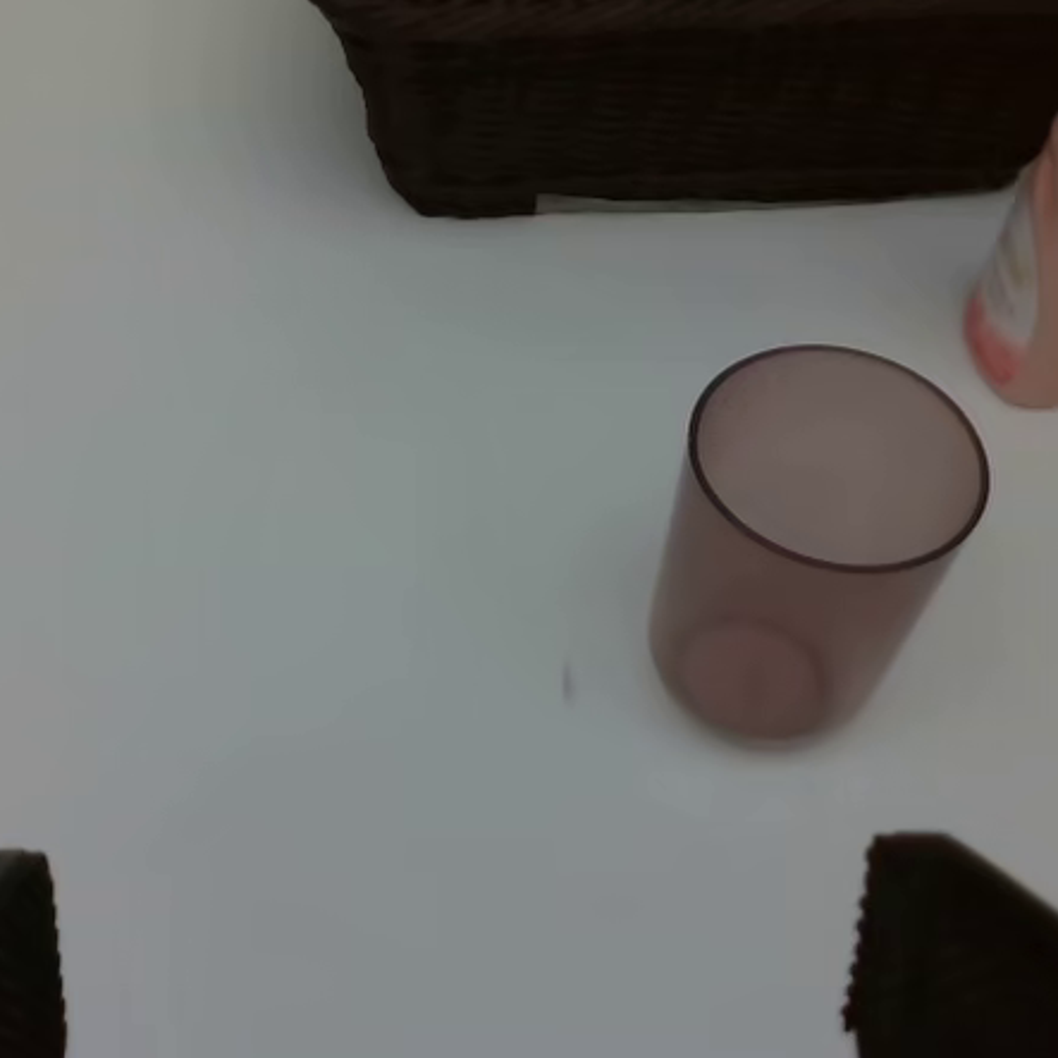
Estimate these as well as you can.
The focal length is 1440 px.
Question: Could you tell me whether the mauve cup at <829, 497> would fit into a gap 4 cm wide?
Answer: No.

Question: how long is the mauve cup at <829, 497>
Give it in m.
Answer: 0.106 m.

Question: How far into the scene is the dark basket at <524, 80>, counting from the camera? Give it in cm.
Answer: 46.9 cm.

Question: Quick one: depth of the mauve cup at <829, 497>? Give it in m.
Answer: 0.377 m.

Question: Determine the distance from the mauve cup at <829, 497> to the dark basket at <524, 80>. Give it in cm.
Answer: 18.0 cm.

